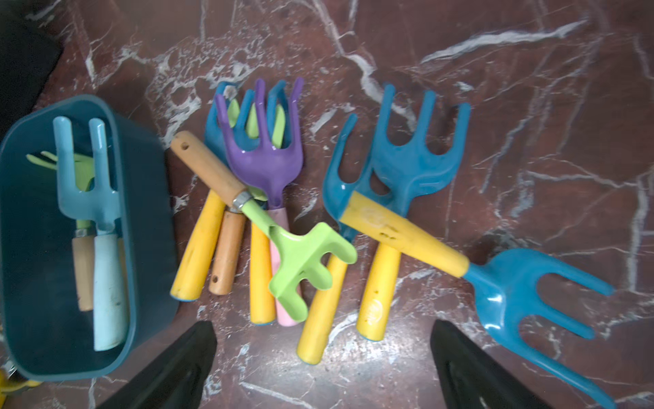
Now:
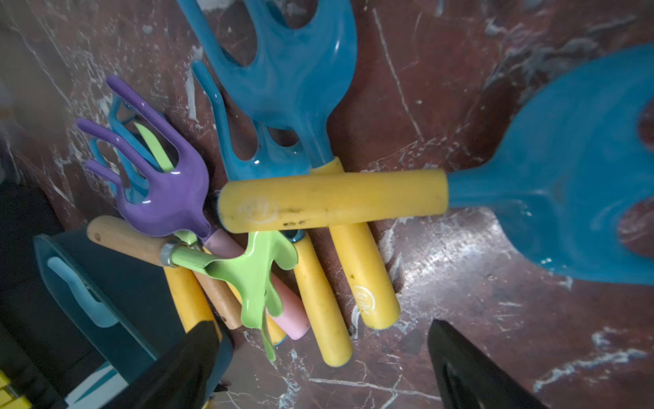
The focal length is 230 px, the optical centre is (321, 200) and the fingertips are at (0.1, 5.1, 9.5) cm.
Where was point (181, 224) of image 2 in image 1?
[262, 185]
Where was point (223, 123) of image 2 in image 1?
[339, 151]
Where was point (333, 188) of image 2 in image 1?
[418, 232]
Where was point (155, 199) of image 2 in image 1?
[254, 157]
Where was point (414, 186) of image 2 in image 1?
[454, 256]
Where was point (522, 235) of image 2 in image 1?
[483, 307]
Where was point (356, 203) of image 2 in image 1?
[426, 247]
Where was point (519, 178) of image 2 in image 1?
[494, 278]
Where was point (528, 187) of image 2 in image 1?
[498, 285]
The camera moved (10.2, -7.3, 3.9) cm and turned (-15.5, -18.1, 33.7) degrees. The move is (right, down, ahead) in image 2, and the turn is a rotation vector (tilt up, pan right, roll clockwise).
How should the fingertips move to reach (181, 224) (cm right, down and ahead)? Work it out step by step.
Same point in image 1: (262, 185)
Lens distortion: small
With the camera's turn undone = (262, 185) rotated by (15.5, 18.1, -33.7) degrees = (315, 140)
Disparity in x = 315 - 181 = 134 px
Pixels from centre = 315 - 321 = -6 px
Depth = (focal length * move right - pixels from centre * move ahead) / disparity = (230 * 10.2 - (-6) * 3.9) / 134 = (2346 - (-23.4)) / 134 = 2369.4 / 134 = 17.7 cm
Right of the camera: about -10.7 cm
Down from the camera: about 1.7 cm
From the fingertips = (right, down, depth) - fingertips = (-10.7, 1.7, 17.7) - (0.1, 5.1, 9.5) = (-10.8, -3.4, 8.2) cm
Between the fingers? no
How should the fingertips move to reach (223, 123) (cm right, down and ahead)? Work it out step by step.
Same point in image 1: (339, 151)
Lens distortion: small
With the camera's turn undone = (339, 151) rotated by (15.5, 18.1, -33.7) degrees = (362, 53)
Disparity in x = 362 - 223 = 139 px
Pixels from centre = 362 - 321 = 41 px
Depth = (focal length * move right - pixels from centre * move ahead) / disparity = (230 * 10.2 - 41 * 3.9) / 139 = (2346 - 159.9) / 139 = 2186.1 / 139 = 15.7 cm
Right of the camera: about -6.7 cm
Down from the camera: about -5.0 cm
From the fingertips = (right, down, depth) - fingertips = (-6.7, -5.0, 15.7) - (0.1, 5.1, 9.5) = (-6.8, -10.1, 6.2) cm
Between the fingers? no
